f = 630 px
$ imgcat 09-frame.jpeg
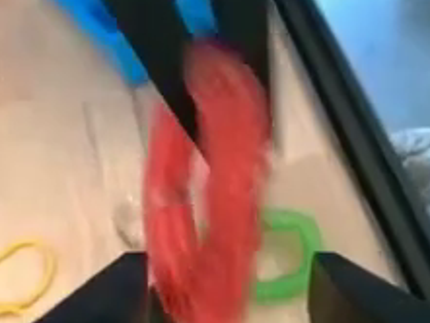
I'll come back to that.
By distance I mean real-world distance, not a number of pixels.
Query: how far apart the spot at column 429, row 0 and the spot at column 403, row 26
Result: Roughly 10.0cm in a straight line.
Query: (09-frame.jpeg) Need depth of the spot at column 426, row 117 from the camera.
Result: Roughly 130.9cm from the viewpoint.
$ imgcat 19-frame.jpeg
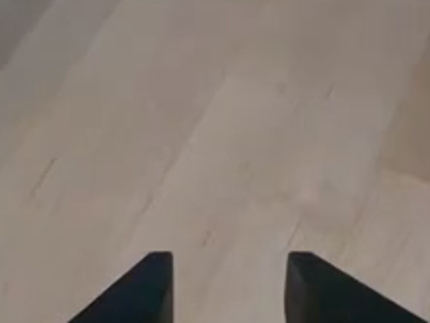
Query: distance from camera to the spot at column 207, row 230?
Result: Close to 31.1cm.
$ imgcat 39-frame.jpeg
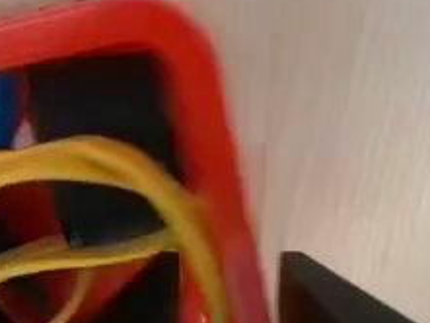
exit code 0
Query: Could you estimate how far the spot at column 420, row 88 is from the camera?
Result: About 13.3cm from the camera.
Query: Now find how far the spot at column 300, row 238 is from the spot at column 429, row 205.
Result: It comes to 3.0cm.
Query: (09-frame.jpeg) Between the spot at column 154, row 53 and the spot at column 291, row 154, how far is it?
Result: 23.4cm
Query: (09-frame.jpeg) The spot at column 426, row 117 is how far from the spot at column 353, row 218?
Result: 106.3cm or so.
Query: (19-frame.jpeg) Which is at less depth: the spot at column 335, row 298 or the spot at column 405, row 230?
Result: The spot at column 335, row 298 is closest.
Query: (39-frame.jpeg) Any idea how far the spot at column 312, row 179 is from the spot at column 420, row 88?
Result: My estimate is 3.0cm.
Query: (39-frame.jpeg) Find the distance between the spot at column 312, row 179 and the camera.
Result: That's 14.2cm.
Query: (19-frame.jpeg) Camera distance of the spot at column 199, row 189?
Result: Roughly 32.3cm from the viewpoint.
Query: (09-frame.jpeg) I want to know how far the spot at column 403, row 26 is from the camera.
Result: The camera is 144.9cm from the spot at column 403, row 26.
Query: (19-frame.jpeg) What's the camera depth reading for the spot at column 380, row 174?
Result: It's roughly 31.0cm from the lens.
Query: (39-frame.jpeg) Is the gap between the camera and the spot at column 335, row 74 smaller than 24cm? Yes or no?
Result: Yes
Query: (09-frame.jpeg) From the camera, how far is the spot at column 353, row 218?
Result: 31.5cm.
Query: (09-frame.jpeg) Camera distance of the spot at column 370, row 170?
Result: Estimated at 32.4cm.
